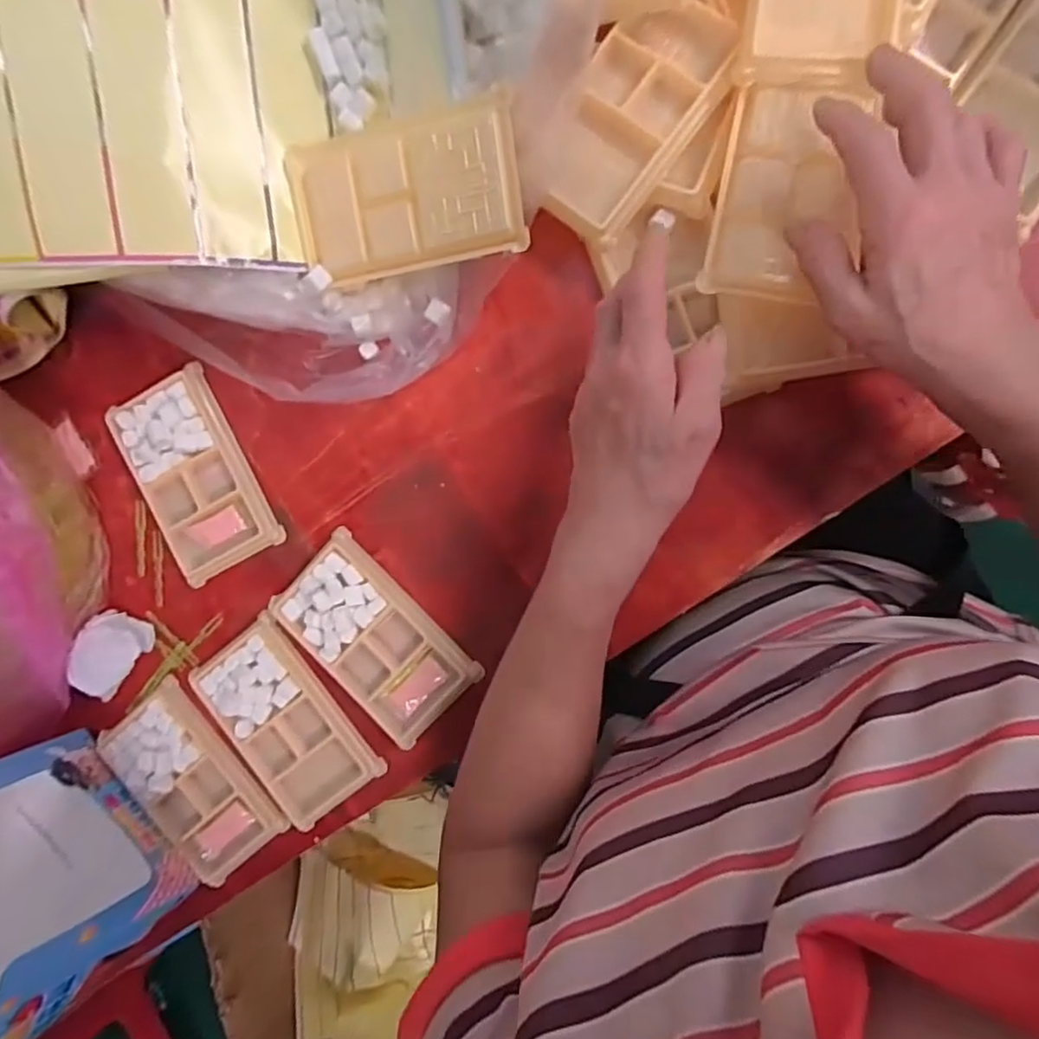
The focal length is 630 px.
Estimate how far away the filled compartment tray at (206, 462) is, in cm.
44.1
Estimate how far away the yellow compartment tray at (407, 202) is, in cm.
36.0
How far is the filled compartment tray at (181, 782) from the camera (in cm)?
45.2
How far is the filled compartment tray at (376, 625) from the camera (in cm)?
42.8
